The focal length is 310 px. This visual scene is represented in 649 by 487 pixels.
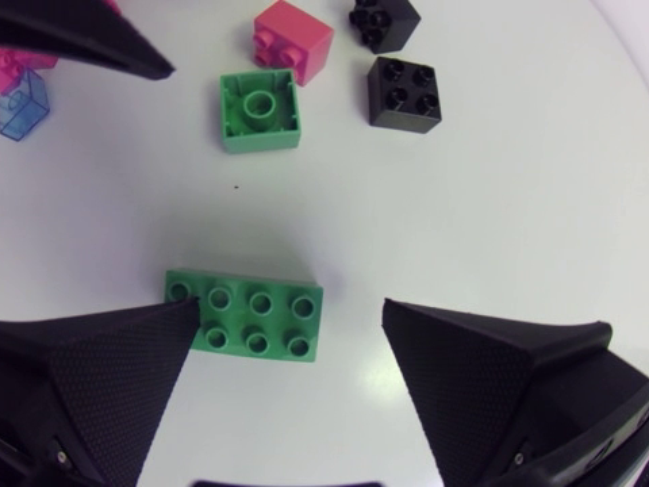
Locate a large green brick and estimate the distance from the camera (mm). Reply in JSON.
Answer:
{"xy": [254, 314], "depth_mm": 114}

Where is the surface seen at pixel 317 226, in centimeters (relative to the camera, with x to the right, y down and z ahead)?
(-0.3, -0.8, 13.9)

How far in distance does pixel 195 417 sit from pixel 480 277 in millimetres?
165

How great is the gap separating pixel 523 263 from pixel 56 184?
271 mm

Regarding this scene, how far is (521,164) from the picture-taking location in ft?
0.525

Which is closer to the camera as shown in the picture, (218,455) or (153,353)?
(153,353)

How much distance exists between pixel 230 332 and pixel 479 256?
129 millimetres

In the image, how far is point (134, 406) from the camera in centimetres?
6.0

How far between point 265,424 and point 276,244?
3.55 inches

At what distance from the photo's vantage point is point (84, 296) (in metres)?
0.119

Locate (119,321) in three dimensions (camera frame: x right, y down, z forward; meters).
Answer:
(-0.049, 0.020, 0.061)

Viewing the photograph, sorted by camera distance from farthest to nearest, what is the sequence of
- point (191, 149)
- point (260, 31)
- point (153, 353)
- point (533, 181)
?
point (533, 181) → point (191, 149) → point (260, 31) → point (153, 353)

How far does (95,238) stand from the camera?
0.397 ft

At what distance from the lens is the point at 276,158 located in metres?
0.136

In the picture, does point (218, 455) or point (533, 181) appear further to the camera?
point (533, 181)

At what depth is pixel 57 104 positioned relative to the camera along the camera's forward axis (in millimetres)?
116

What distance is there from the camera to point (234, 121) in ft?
0.395

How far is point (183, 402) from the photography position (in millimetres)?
126
